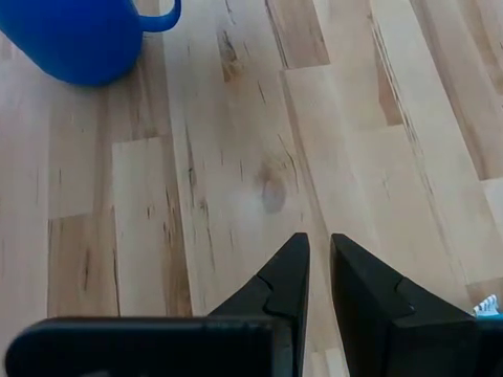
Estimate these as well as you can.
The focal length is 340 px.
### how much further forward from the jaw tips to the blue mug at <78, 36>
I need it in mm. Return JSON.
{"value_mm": 132}

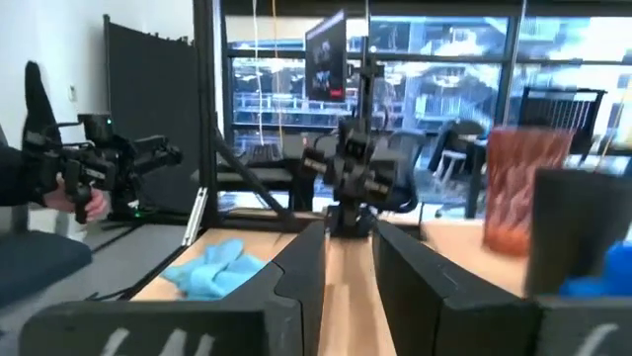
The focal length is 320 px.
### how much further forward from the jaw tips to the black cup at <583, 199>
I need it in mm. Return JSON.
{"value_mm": 144}

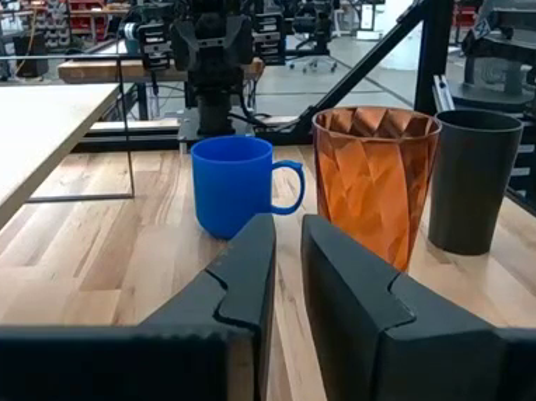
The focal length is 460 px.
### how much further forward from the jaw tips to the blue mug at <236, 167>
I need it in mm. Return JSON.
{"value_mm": 329}

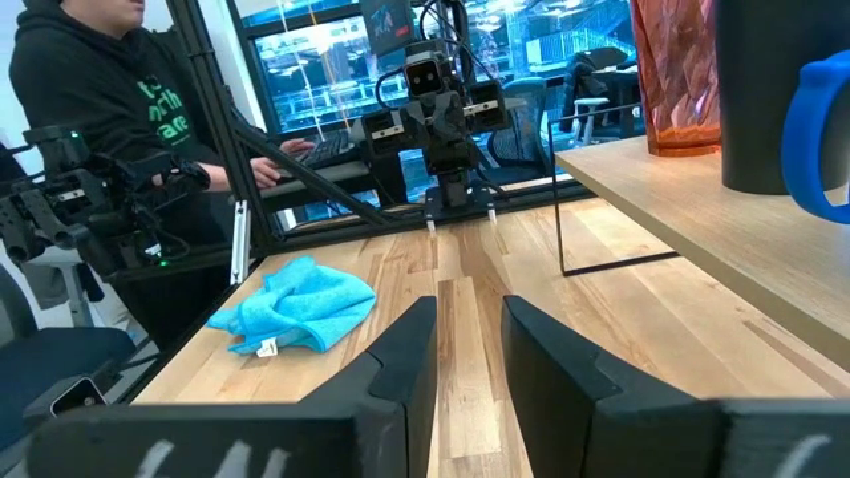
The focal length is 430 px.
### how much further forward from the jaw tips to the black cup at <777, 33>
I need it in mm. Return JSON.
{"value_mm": 144}

